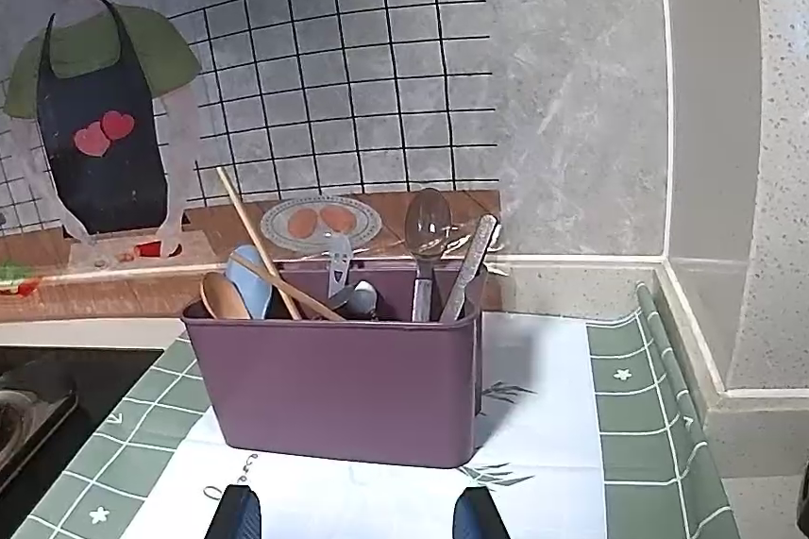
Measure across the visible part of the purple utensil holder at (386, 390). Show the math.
Actual size ≈ 18.3 cm
Edges: (193, 346), (481, 370)
Size in pixels = √((481 - 193)² + (370 - 346)²) = 289 px
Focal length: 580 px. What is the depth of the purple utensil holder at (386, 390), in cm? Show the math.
Distance = focal length × actual size / size in pixels = 580 × 18.3 / 289 = 36.7 cm
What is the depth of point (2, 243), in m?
0.66
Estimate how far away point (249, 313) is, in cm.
39.8
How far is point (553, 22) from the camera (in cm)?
38.0
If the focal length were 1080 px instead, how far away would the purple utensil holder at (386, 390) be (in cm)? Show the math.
Distance = focal length × actual size / size in pixels = 1080 × 18.3 / 289 = 68.4 cm
